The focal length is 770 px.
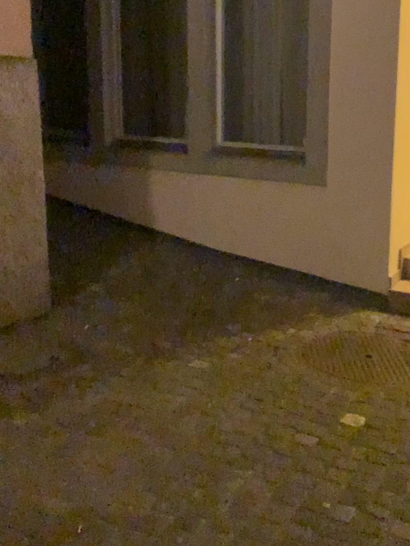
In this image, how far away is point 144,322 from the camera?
4.26m

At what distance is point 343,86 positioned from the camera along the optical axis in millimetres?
4656

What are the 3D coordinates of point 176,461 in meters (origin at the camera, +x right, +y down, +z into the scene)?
(-0.10, 0.66, 2.83)

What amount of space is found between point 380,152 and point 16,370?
2456 mm

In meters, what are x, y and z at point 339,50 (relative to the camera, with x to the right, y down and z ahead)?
(0.83, -1.36, 4.61)

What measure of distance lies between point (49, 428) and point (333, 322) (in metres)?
1.88

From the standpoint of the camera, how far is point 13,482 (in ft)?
8.68

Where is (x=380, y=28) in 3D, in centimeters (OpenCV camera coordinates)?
(104, -144, 442)

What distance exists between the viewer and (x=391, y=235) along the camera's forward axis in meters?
4.79

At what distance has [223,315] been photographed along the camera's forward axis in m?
4.42

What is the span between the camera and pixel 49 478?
2.68 m

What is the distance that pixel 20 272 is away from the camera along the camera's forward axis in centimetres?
429

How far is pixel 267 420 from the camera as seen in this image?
3169mm

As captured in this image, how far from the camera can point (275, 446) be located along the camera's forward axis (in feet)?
9.72
